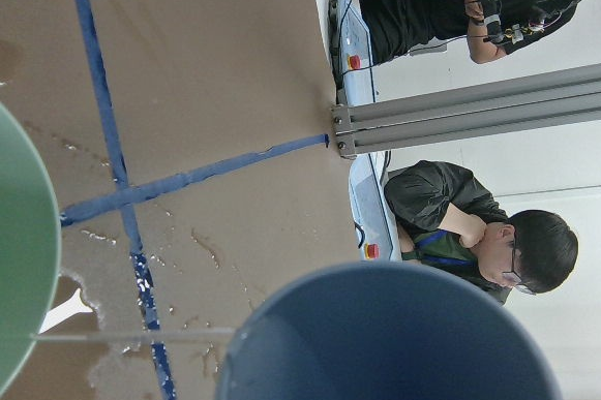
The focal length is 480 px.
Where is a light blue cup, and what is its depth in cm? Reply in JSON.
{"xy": [366, 338], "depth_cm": 17.2}
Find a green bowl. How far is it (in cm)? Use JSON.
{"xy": [28, 206], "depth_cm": 17.3}
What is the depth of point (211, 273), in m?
0.336
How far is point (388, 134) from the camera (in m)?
0.593
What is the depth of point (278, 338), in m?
0.163
